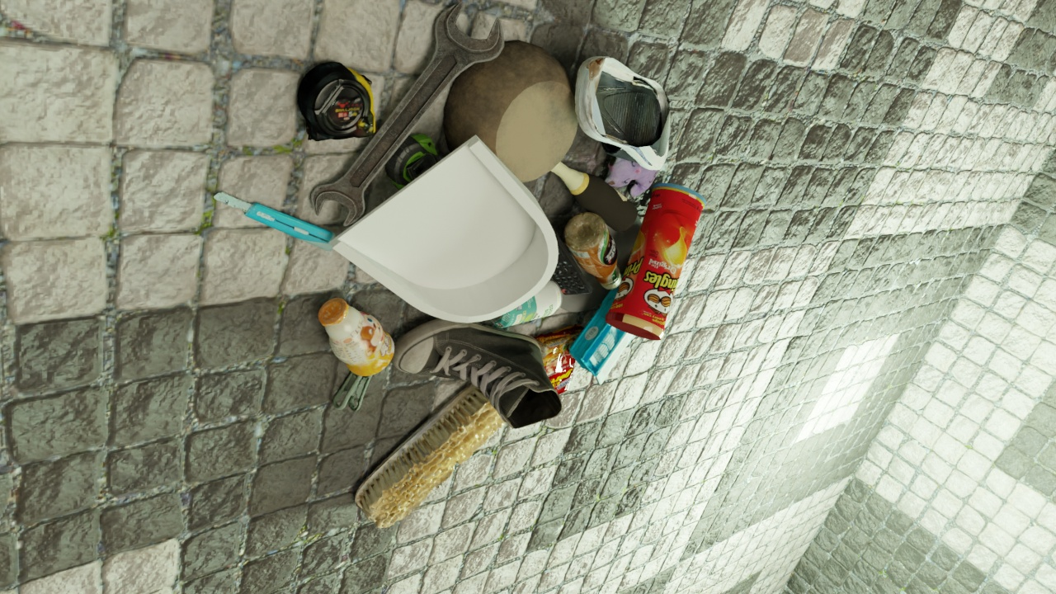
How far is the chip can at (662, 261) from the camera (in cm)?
109.6
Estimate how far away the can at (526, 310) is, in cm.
104.0
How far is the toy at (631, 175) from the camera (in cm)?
105.1
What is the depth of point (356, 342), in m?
0.848
